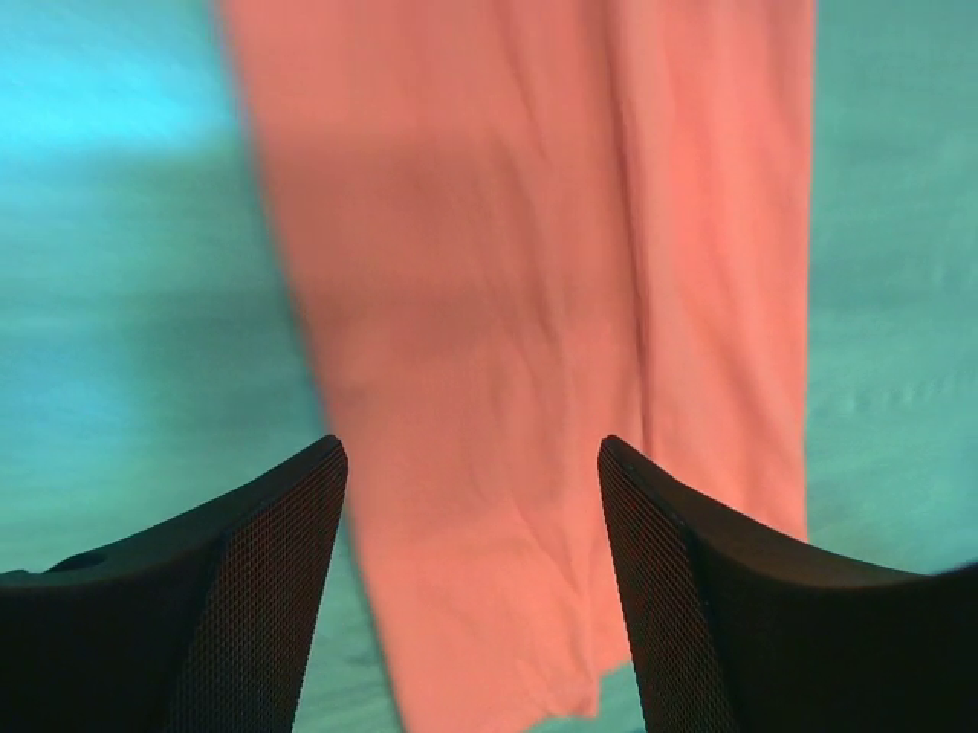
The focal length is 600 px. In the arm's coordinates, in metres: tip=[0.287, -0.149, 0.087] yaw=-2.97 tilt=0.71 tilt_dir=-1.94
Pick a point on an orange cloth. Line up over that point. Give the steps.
Orange cloth: at (535, 228)
Going straight down, the gripper lands at: (388, 361)
Error right in the picture ≈ 0.060 m
Error up in the picture ≈ 0.046 m
Picture right, in the arm's axes = (cos(yaw), sin(yaw)) = (cos(-2.97), sin(-2.97)) = (-0.985, -0.171)
Picture up, in the arm's axes = (-sin(yaw), cos(yaw)) = (0.171, -0.985)
Move = error right · picture right + error up · picture up = 0.060 · (-0.985, -0.171) + 0.046 · (0.171, -0.985) = (-0.051, -0.056) m
Goal = tip + move = (0.287, -0.149) + (-0.051, -0.056) = (0.236, -0.205) m
Distance to move = √((-0.051)² + (-0.056)²) = 0.076 m
Lined up before moving (within 0.02 m)? 0.076 ≥ 0.02, so no
